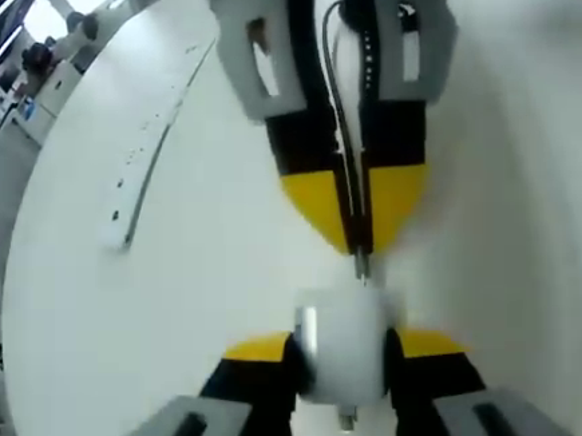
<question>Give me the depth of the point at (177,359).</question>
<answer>16 cm</answer>
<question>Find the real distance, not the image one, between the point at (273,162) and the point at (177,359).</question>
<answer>15 cm</answer>
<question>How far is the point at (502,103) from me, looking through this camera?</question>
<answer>14 cm</answer>
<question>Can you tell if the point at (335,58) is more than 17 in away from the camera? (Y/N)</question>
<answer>N</answer>
